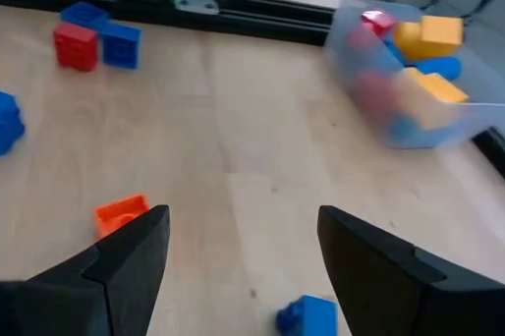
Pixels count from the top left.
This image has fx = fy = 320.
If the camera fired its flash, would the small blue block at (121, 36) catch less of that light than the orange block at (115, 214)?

yes

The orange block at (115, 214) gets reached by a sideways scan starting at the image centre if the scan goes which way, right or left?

left

